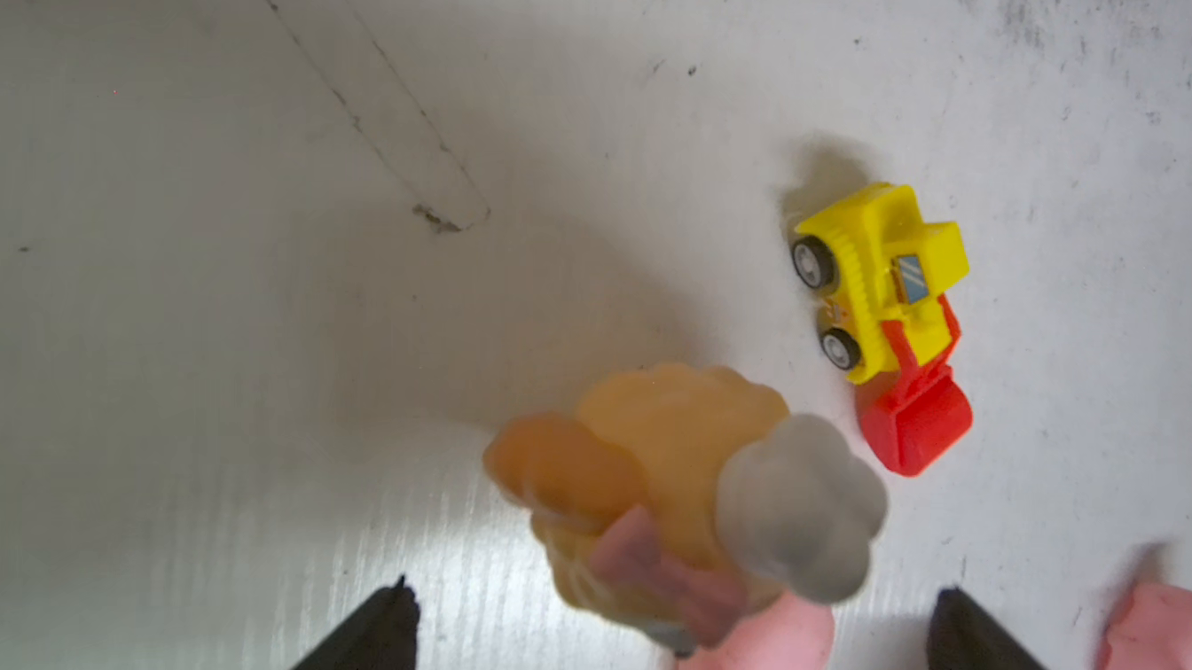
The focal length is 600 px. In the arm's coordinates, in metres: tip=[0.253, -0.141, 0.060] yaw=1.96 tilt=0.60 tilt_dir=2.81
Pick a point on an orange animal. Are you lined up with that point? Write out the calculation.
Orange animal: pixel (653, 472)
Where the gripper would land if it went straight down: (588, 507)
Offset right in the picture ≈ -0.006 m (as if seen from straight overhead; perspective puts the point's pixel right of the landing spot)
Offset up in the picture ≈ 0.025 m
Picture right, in the arm's axes = (cos(yaw), sin(yaw)) = (cos(1.96), sin(1.96)) = (-0.379, 0.925)
Picture up, in the arm's axes = (-sin(yaw), cos(yaw)) = (-0.925, -0.379)
Move = offset right × picture right + offset up × picture up = -0.006 × (-0.379, 0.925) + 0.025 × (-0.925, -0.379) = (-0.021, -0.015) m
New position = tip + move = (0.253, -0.141) + (-0.021, -0.015) = (0.232, -0.156) m
Distance to move = √((-0.021)² + (-0.015)²) = 0.026 m
Lined up (within 0.02 m)? 0.026 ≥ 0.02, so no
